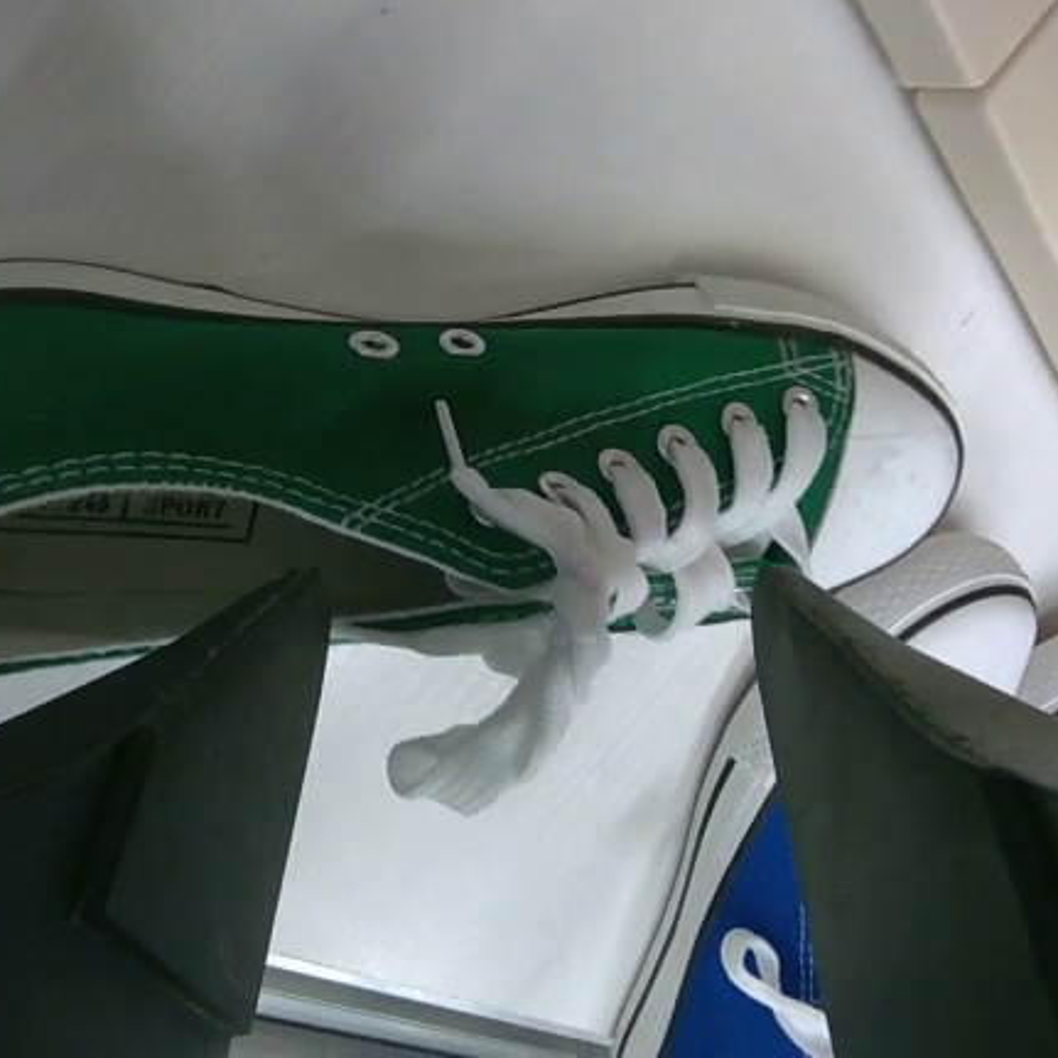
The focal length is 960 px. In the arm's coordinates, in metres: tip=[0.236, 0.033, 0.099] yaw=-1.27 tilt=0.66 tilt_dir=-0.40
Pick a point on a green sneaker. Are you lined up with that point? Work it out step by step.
Green sneaker: pixel (57, 457)
Going straight down, the gripper lands at: (496, 553)
Offset right in the image ~ -0.064 m
Offset up in the image ~ 0.024 m
Image right, in the arm's axes = (cos(yaw), sin(yaw)) = (cos(-1.27), sin(-1.27)) = (0.296, -0.955)
Image up, in the arm's axes = (-sin(yaw), cos(yaw)) = (0.955, 0.296)
Move = offset right * image right + offset up * image up = -0.064 * (0.296, -0.955) + 0.024 * (0.955, 0.296) = (0.004, 0.068) m
Target = tip + move = (0.236, 0.033) + (0.004, 0.068) = (0.240, 0.101) m
Length of the move = sqrt(0.004**2 + 0.068**2) = 0.068 m
Lined up (within 0.02 m)? 0.068 >= 0.02, so no
